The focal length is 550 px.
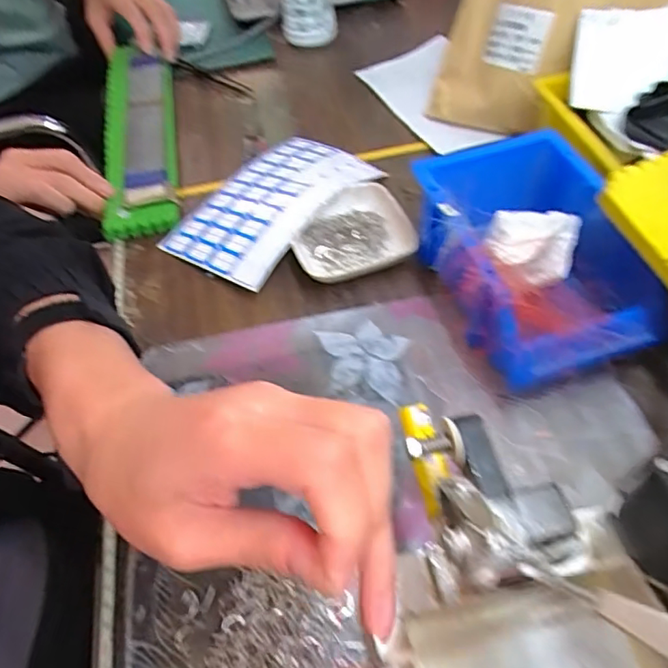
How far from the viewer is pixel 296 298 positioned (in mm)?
450

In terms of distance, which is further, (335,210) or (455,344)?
(335,210)

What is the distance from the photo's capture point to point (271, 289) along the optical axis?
44.8cm

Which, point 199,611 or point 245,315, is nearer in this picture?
point 199,611

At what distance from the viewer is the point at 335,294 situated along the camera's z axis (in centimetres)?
45.0

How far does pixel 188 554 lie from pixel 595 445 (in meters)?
0.278

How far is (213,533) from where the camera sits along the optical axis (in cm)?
18.8

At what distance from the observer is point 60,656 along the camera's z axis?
0.476 meters

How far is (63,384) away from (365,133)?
1.559 feet

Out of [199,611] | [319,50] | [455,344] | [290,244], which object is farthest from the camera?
[319,50]

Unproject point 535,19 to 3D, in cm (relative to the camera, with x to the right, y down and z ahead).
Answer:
(18.8, -29.4, 51.3)

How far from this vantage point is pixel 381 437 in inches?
6.90

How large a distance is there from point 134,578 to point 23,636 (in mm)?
138

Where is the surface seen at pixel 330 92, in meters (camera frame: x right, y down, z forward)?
(-0.004, -0.290, 0.657)

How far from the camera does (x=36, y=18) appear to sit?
30.31 inches

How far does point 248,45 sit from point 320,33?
3.95 inches

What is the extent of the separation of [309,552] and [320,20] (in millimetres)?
722

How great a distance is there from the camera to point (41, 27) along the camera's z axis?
775 millimetres

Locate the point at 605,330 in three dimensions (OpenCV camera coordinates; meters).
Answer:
(0.174, -0.002, 0.351)

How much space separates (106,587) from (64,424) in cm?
14.0

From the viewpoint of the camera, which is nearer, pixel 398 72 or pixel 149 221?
pixel 149 221

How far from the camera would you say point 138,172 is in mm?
516

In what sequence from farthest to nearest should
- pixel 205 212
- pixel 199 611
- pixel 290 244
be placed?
pixel 205 212 → pixel 290 244 → pixel 199 611
